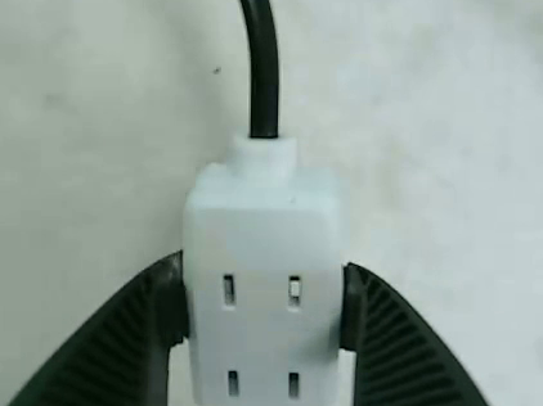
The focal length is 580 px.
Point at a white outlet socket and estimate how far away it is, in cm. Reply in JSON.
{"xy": [261, 221], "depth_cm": 11.3}
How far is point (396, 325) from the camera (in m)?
0.107
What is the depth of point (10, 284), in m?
0.150
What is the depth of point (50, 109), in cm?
13.1
